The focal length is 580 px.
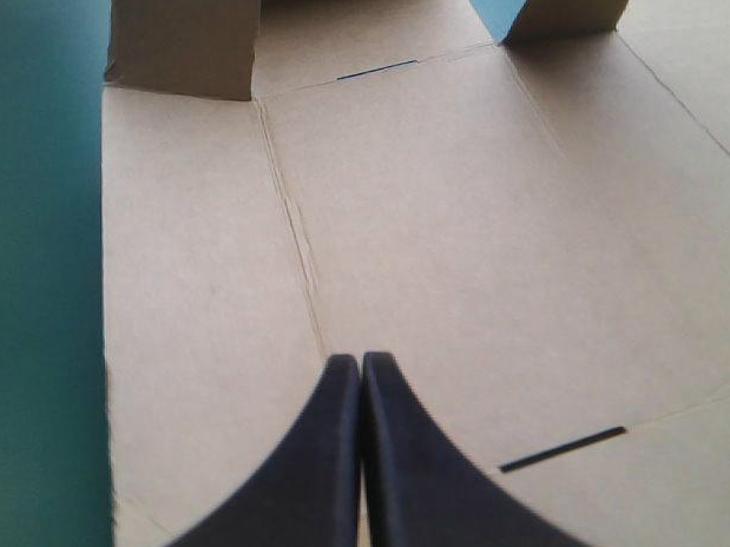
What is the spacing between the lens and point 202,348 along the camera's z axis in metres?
0.27

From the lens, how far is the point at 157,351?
0.27 m

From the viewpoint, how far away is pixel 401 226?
1.019 feet

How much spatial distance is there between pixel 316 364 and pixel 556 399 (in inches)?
4.26

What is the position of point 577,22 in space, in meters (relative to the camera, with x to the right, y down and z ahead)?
(0.142, -0.168, 0.388)

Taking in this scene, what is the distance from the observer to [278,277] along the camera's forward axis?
291 mm

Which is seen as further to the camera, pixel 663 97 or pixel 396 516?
pixel 663 97

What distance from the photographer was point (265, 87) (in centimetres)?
37.6

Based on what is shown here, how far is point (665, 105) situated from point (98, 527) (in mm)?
379

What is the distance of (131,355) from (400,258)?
5.34 inches

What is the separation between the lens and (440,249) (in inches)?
11.91

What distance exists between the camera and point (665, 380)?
27.4 cm

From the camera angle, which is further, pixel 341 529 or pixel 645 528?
pixel 645 528

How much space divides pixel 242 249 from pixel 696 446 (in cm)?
22.5

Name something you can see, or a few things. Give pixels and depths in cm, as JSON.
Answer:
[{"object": "flat panel", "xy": [455, 250], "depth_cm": 30.2}]

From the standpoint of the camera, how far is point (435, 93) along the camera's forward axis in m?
0.36

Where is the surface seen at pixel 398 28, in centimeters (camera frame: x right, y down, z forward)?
(2.3, -17.3, 40.6)

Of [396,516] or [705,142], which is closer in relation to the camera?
[396,516]
